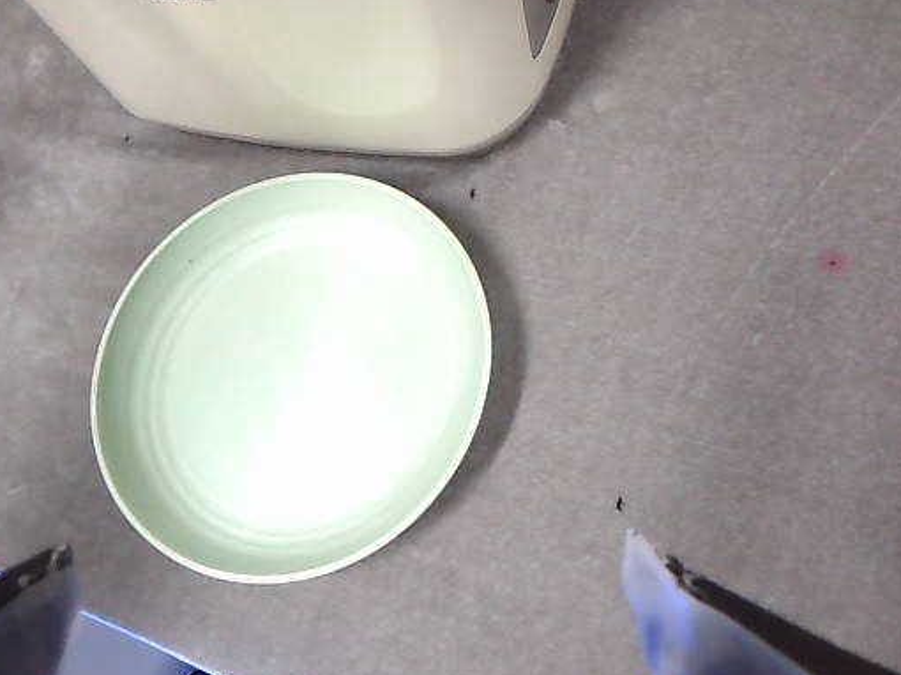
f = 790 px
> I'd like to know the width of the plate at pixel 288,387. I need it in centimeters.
19.7
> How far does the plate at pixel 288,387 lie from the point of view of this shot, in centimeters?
38.3
